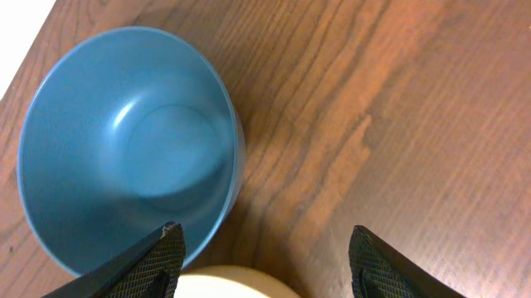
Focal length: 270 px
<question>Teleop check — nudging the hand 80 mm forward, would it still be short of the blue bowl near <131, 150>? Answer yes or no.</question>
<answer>yes</answer>
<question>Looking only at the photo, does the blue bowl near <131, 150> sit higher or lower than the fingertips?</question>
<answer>higher</answer>
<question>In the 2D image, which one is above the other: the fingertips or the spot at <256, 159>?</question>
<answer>the spot at <256, 159></answer>
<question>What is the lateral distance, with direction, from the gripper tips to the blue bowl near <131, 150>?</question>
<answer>left: 5 in</answer>
